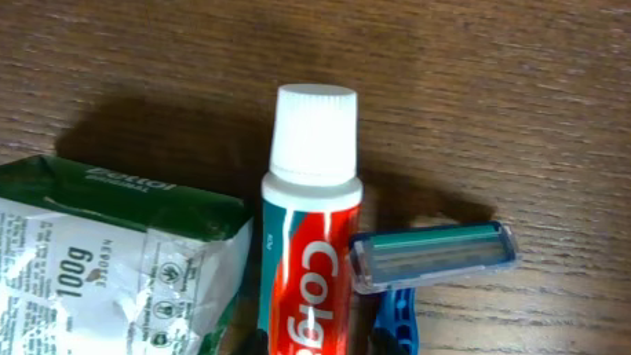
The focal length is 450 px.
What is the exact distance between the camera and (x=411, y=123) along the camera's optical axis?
0.106 metres

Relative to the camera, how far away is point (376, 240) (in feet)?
0.300

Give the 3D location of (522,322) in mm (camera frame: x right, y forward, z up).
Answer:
(56, 117, -39)

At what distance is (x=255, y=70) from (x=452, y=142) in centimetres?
4.9

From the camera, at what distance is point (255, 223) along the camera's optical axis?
0.363 feet

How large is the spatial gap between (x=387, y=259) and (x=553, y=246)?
50 mm

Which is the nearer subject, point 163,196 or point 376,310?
point 163,196

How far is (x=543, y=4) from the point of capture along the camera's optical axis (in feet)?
0.321

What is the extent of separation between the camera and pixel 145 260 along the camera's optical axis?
3.43 inches

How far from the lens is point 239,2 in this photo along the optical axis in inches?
4.00

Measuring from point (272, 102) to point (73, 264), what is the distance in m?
0.054

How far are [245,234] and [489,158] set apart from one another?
0.198 feet

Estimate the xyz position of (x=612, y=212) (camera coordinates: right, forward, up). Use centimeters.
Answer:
(7.3, 10.8, -0.9)

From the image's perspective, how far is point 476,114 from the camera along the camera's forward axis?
0.105m

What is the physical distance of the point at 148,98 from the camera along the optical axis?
0.355 feet

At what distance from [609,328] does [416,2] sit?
3.89 inches

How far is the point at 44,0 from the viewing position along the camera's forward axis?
10.4cm

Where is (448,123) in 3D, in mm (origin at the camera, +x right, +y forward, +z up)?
(31, 106, 13)

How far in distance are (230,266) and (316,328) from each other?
2.2 centimetres

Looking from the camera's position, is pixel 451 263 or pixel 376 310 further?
pixel 376 310
